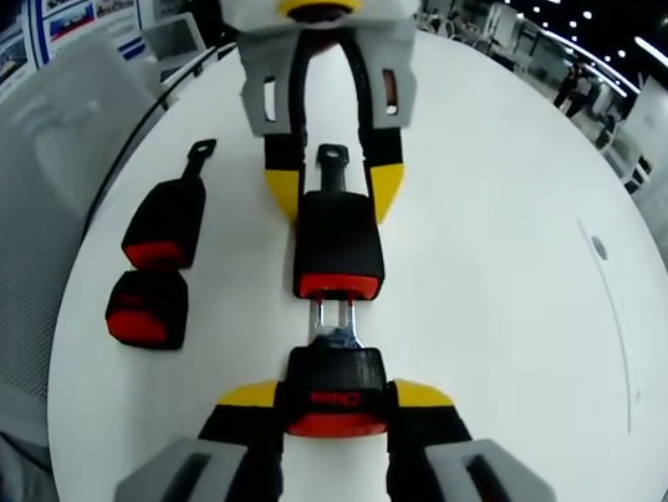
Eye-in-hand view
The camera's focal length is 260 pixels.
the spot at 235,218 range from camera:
0.19 metres
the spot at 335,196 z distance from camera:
0.17 metres
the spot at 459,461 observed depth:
0.05 metres
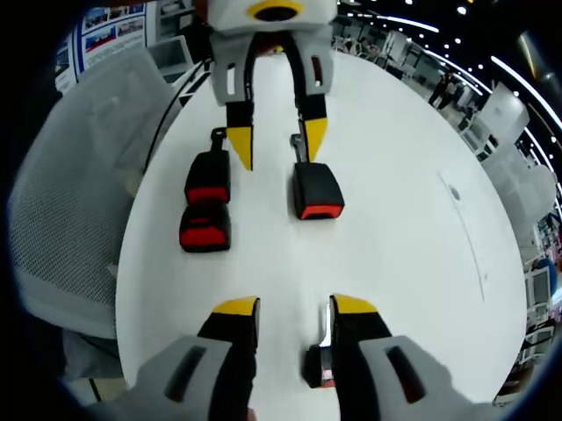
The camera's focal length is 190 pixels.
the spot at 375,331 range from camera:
0.07 metres
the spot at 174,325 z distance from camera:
0.13 metres
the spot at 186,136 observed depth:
0.26 metres
